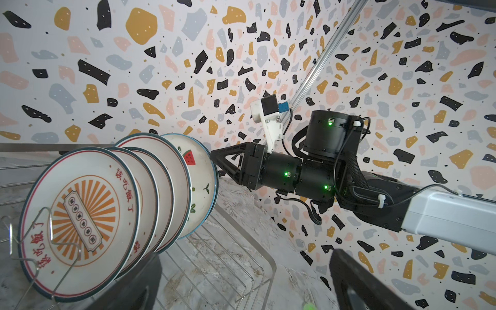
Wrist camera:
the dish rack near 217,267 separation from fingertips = 36.9 cm
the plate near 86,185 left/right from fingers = Left by 22.5 cm
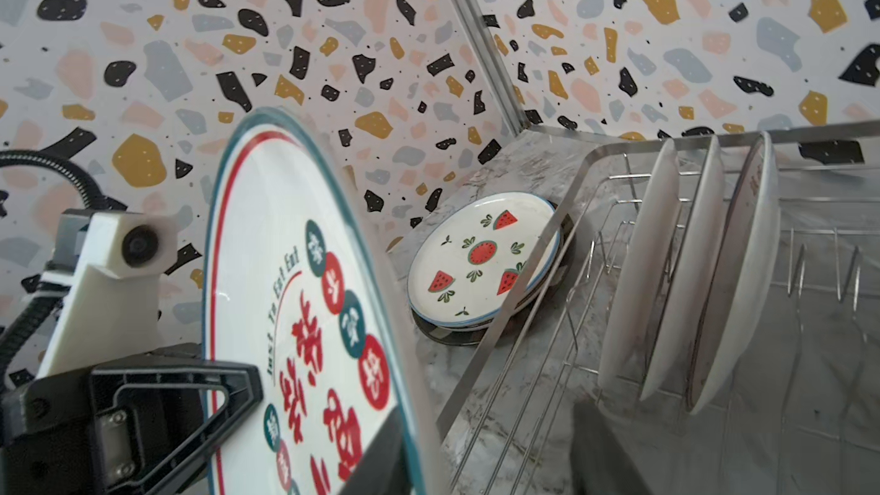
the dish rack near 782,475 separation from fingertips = 28.4 cm
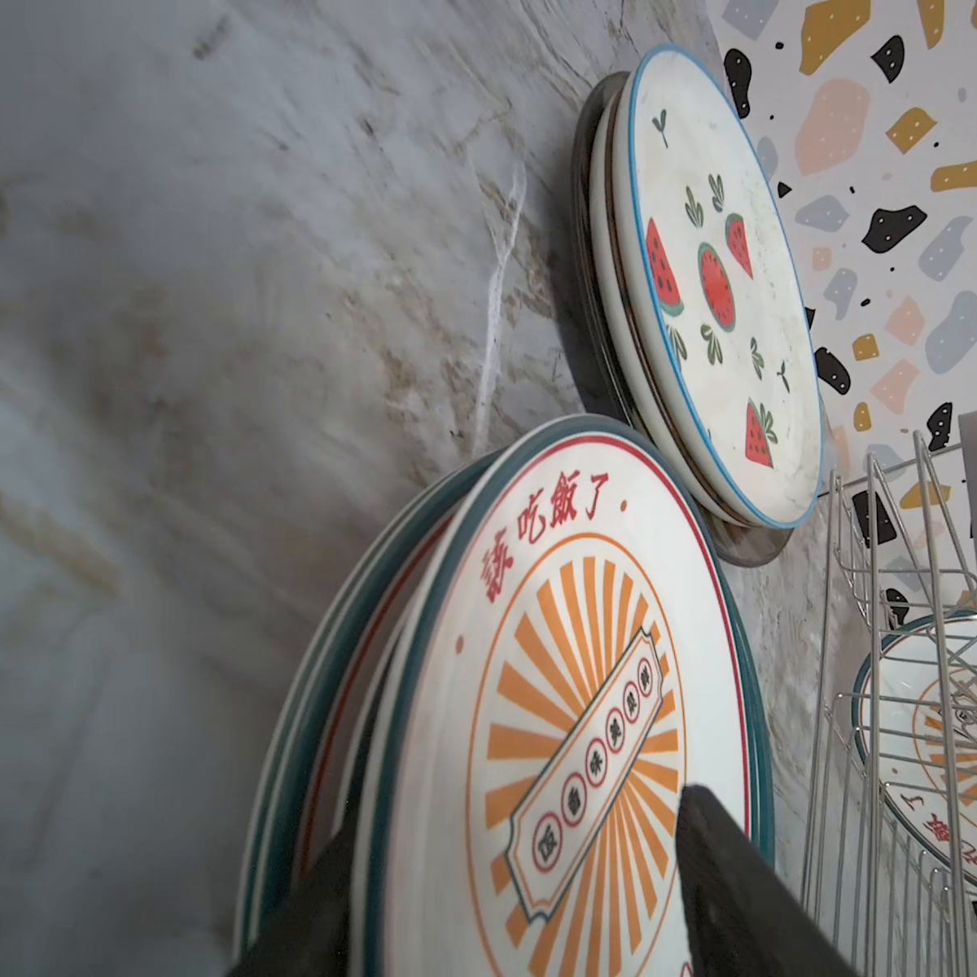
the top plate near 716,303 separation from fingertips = 23.9 cm
